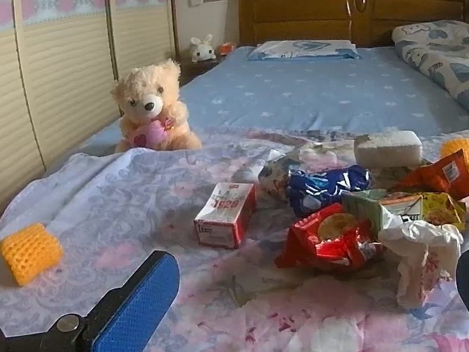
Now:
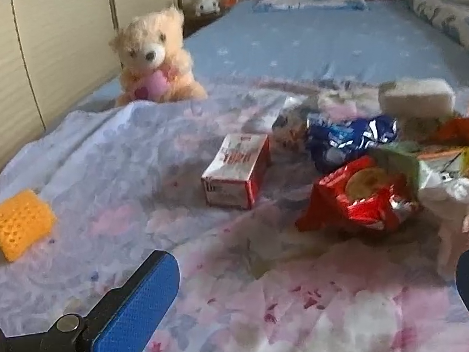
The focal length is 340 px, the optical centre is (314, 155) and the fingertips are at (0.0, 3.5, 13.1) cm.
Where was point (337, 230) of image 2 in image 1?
[311, 266]
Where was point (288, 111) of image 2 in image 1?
[272, 162]
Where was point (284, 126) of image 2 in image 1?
[269, 176]
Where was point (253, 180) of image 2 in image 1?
[239, 223]
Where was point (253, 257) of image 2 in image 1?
[238, 289]
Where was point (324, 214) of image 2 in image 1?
[298, 253]
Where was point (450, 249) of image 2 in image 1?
[408, 282]
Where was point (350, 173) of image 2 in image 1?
[322, 217]
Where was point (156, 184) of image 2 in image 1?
[154, 226]
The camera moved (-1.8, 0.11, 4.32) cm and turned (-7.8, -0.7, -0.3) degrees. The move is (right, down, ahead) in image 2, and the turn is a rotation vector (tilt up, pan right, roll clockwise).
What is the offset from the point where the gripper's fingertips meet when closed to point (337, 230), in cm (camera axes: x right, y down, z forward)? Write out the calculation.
Match in image 1: (311, 266)
Lens distortion: small
Without the rotation = (311, 266) rotated by (7.8, 0.7, 0.3) degrees = (315, 217)
Disparity in x = 315 - 337 = -22 px
Pixels from centre = 315 - 314 = 1 px
Depth = (focal length · move right - pixels from centre · move ahead) / disparity = (340 · (-1.8) - 1 · 4.32) / (-22) = (-612 - 4.32) / (-22) = -616.32 / (-22) = 28.0 cm
Right of the camera ≈ 2.0 cm
Down from the camera ≈ 6.3 cm
From the fingertips = (right, down, depth) - fingertips = (2.0, 6.3, 28.0) - (0.0, 3.5, 13.1) = (2.0, 2.8, 14.9) cm
Between the fingers? no
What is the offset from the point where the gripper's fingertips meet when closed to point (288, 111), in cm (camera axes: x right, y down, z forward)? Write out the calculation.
Match in image 1: (272, 162)
Lens distortion: small
Without the rotation = (272, 162) rotated by (7.8, 0.7, 0.3) degrees = (276, 115)
Disparity in x = 276 - 288 = -12 px
Pixels from centre = 276 - 314 = -38 px
Depth = (focal length · move right - pixels from centre · move ahead) / disparity = (340 · (-1.8) - (-38) · 4.32) / (-12) = (-612 - (-164.16)) / (-12) = -447.84 / (-12) = 37.3 cm
Right of the camera = (x - centre x) · depth / focal length = (288 - 314) · 37.3 / 340 = -2.9 cm
Down from the camera = (y - centre y) · depth / focal length = (111 - 155) · 37.3 / 340 = -4.8 cm
From the fingertips = (right, down, depth) - fingertips = (-2.9, -4.8, 37.3) - (0.0, 3.5, 13.1) = (-2.9, -8.3, 24.2) cm
Between the fingers? no
